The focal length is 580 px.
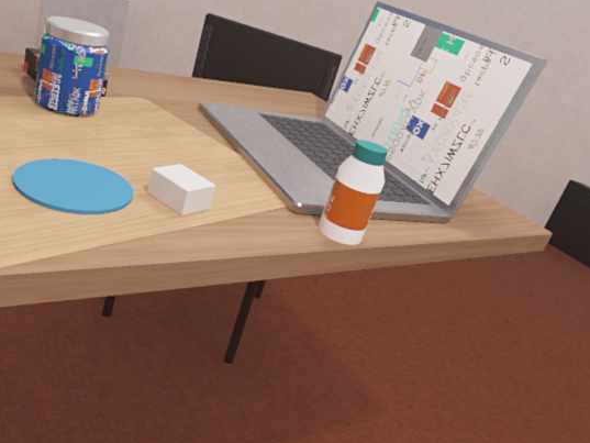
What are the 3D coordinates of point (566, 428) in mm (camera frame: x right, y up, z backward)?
(842, -643, -1888)

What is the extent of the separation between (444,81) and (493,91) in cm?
7.6

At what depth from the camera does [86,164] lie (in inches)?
20.48

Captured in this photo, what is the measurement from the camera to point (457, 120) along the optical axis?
0.69 meters

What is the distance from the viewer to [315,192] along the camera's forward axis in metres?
0.61

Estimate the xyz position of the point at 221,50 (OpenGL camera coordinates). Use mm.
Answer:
(-220, 512, -1712)

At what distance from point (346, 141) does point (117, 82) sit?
336 millimetres

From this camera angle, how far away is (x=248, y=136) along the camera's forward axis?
28.26 inches

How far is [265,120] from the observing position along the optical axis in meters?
0.81

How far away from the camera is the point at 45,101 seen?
61.4 centimetres

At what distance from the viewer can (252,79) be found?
5.680ft

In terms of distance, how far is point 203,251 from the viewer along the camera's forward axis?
1.495ft

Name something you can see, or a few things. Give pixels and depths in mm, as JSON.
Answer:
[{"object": "bottle", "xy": [354, 194], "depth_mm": 529}, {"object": "laptop", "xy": [399, 107], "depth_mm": 774}]

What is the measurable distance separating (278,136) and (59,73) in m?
0.28
